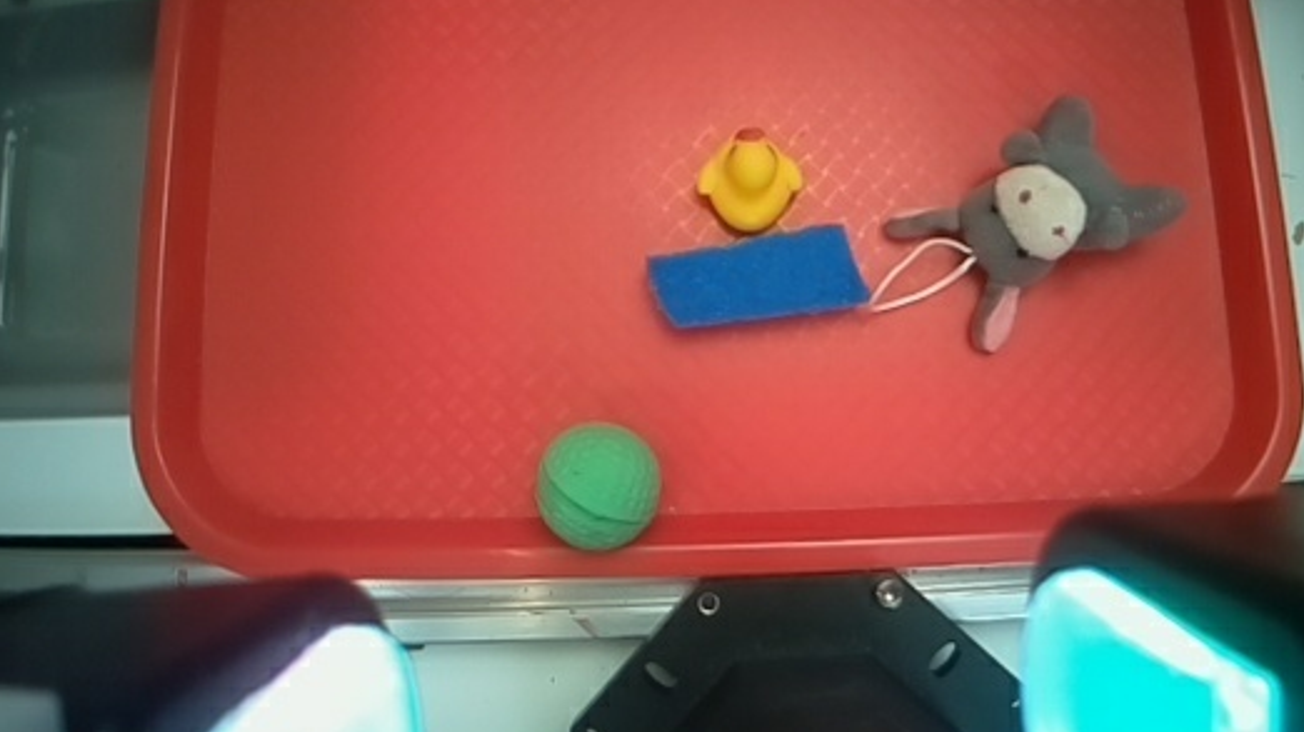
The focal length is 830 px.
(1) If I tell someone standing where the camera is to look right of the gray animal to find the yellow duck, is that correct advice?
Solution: no
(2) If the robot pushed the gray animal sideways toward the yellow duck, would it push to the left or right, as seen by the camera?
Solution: left
